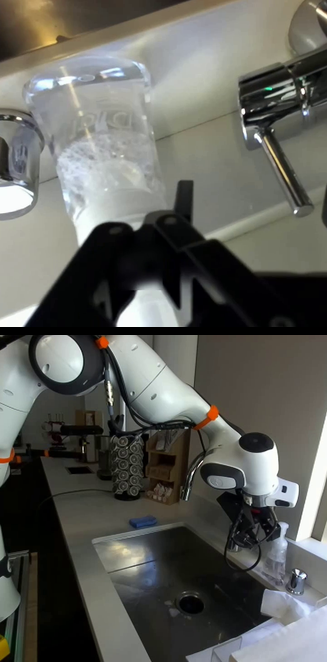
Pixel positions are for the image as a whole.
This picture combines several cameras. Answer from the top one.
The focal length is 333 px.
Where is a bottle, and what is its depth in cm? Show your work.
Position in the image: (102, 136)
Edge pixels: (53, 158), (151, 128)
Size in pixels = sqrt((151 - 53)^2 + (158 - 128)^2) = 102 px
Physical size ≈ 5.6 cm
Depth = focal length * physical size / size in pixels = 333 * 5.6 / 102 = 18.3 cm
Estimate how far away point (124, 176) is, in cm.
16.6
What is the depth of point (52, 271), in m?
0.231
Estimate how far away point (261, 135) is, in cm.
19.9
